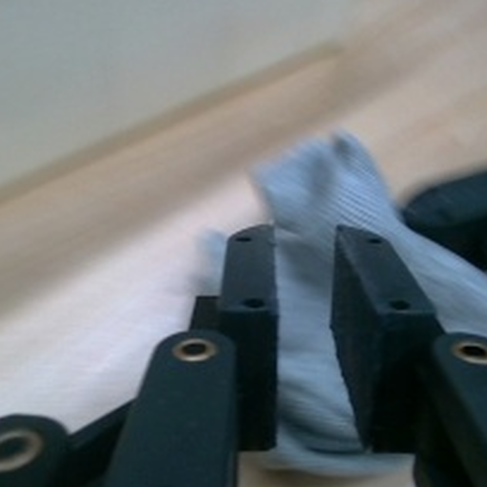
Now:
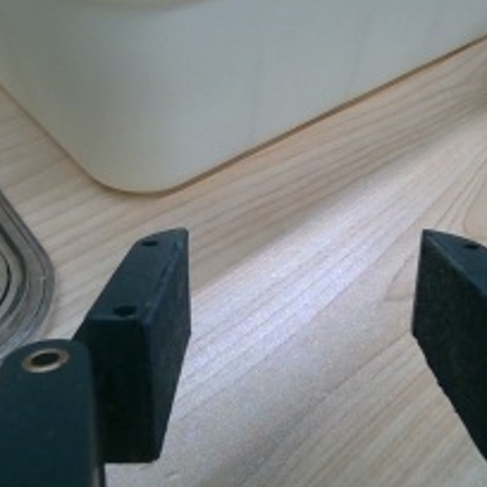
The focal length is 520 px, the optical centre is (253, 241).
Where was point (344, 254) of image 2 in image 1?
[62, 346]
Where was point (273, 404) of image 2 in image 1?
out of view
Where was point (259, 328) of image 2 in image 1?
out of view
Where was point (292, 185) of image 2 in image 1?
[24, 251]
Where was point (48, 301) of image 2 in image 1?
out of view
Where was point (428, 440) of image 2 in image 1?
out of view
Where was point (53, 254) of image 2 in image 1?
out of view
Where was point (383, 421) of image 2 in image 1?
out of view
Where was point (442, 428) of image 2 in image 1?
out of view
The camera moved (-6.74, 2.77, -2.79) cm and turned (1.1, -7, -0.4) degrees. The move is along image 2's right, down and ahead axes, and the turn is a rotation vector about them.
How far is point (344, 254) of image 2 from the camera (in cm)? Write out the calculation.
Match in image 1: (62, 346)
Lens distortion: small
Corrected for the turn = (62, 346) rotated by (-1.1, 7, 0.4) degrees = (130, 351)
Parallax in x = 130 - 344 = -214 px
Pixels from centre = 130 - 253 = -123 px
Depth = (focal length * move right - pixels from centre * move ahead) / parallax = (520 * (-6.74) - (-123) * (-2.79)) / (-214) = (-3504.8 - 343.17) / (-214) = -3847.97 / (-214) = 18.0 cm
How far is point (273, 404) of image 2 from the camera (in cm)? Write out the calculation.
Match in image 1: out of view, so can't triangulate
Depth ~ 13.9 cm
